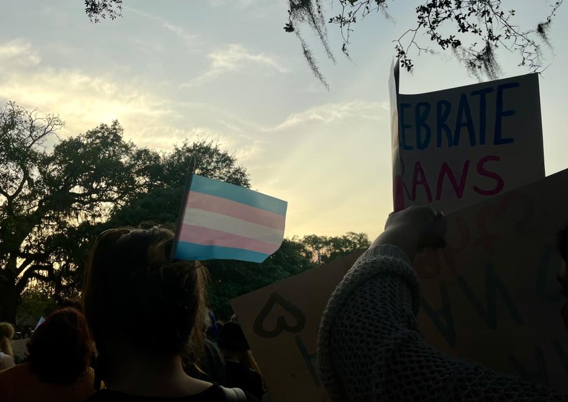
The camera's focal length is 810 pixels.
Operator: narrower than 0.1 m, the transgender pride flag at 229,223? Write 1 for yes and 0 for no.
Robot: 0
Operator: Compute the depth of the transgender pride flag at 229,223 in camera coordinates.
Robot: 1.35 m
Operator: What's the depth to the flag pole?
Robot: 1.27 m
